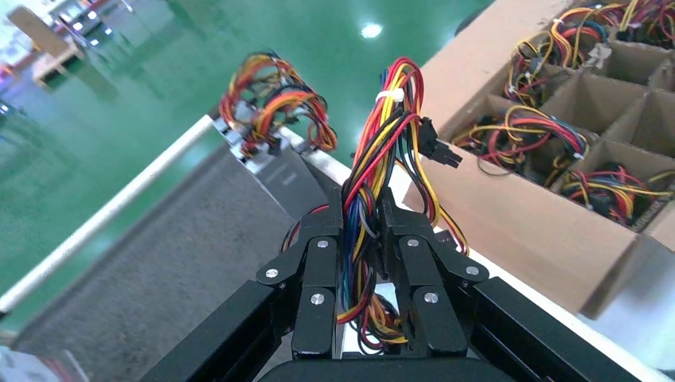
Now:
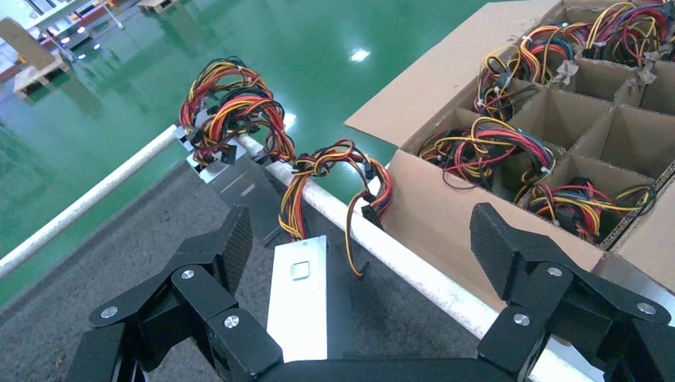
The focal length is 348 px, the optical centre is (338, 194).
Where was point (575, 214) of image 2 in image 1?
[608, 199]
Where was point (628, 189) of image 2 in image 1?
[660, 174]
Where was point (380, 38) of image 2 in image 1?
[394, 14]
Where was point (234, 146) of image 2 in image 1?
[279, 139]
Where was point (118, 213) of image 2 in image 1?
[158, 201]
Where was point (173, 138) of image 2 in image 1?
[209, 129]
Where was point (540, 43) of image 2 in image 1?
[572, 26]
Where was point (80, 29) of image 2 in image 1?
[91, 14]
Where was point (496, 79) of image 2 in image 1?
[526, 65]
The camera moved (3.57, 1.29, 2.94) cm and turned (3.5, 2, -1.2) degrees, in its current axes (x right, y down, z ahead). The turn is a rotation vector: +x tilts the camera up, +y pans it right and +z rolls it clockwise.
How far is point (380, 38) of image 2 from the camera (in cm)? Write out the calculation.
Match in image 1: (394, 14)
Lens distortion: small
Without the rotation = (394, 14) rotated by (-3.5, -2, 1.2) degrees = (384, 42)
Shift in x = 384 - 380 = 4 px, too small to triangulate
Depth by eye ≈ 266.8 cm
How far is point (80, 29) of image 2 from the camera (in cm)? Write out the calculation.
Match in image 1: (91, 14)
Lens distortion: small
Without the rotation = (91, 14) rotated by (-3.5, -2, 1.2) degrees = (84, 31)
Shift in x = 84 - 80 = 4 px, too small to triangulate
Depth by eye ≈ 540.2 cm
